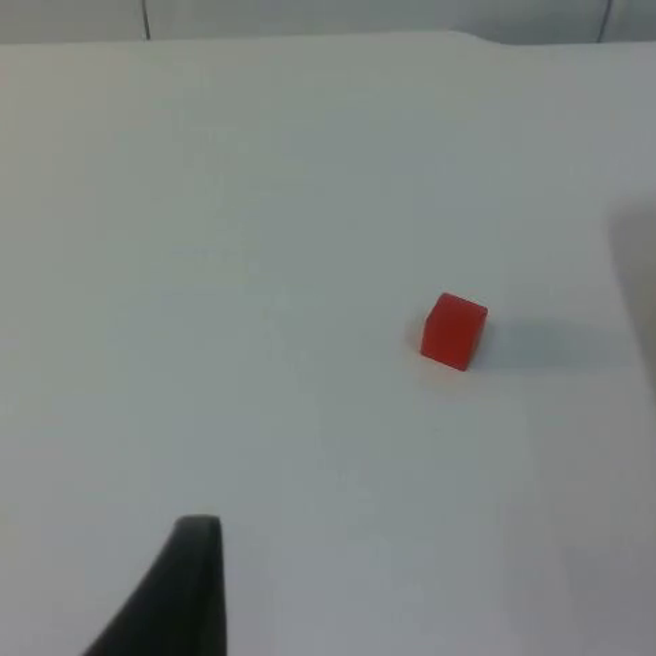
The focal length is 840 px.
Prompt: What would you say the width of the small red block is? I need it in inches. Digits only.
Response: 1.2

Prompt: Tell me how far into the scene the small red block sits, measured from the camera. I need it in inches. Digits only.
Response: 18.9

